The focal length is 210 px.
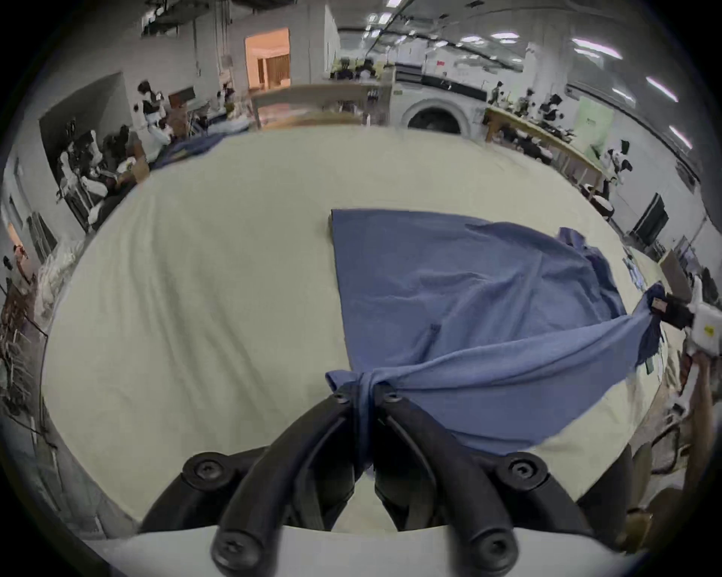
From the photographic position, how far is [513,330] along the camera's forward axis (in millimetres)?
196

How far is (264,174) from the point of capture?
38.9 cm

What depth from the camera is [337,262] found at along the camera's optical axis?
0.813 feet

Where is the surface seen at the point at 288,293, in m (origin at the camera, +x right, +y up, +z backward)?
(-0.079, -0.005, -0.224)

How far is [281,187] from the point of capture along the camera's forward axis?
353mm

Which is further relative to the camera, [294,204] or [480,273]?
[294,204]

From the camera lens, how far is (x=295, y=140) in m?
0.54

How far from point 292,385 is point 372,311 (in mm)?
106

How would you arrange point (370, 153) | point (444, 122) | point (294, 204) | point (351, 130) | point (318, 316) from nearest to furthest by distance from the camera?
point (318, 316) → point (294, 204) → point (370, 153) → point (351, 130) → point (444, 122)

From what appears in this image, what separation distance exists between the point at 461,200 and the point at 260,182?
0.40 meters

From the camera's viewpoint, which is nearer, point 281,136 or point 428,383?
point 428,383

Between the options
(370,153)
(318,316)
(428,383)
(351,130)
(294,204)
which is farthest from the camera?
(351,130)

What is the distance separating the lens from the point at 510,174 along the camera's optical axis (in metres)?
0.50

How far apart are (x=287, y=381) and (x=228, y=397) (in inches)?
2.46

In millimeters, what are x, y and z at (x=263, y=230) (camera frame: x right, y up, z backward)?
(-141, 85, -281)

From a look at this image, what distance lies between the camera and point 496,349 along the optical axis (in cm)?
16.8

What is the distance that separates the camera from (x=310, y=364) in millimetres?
184

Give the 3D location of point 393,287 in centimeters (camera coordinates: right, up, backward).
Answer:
(3.3, 0.1, -21.6)

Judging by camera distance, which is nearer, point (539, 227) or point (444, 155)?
point (539, 227)

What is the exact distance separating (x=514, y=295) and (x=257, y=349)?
0.29 metres

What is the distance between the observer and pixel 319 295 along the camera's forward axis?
0.23 metres

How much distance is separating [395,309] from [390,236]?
0.10m

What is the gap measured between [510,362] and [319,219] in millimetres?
295
